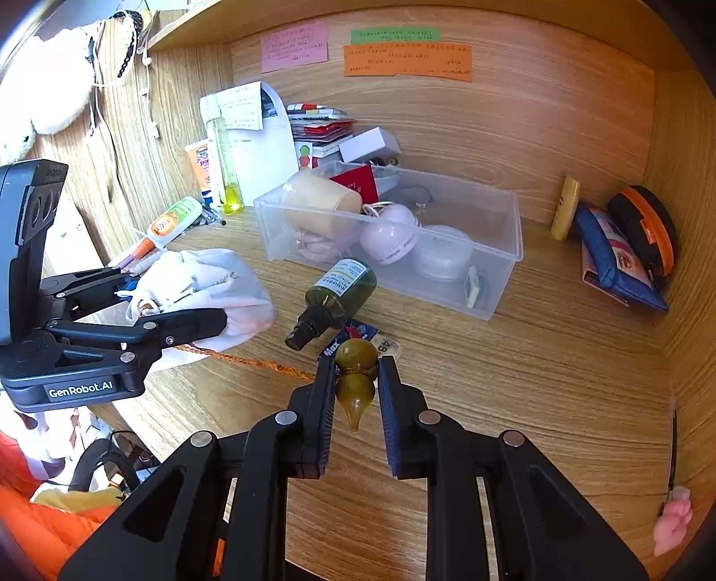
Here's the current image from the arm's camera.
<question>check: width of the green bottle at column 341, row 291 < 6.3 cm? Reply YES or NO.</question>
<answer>YES</answer>
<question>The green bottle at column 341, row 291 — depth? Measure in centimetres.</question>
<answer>21.0 cm</answer>
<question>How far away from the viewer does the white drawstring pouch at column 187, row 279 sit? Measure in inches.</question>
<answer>5.4 in</answer>
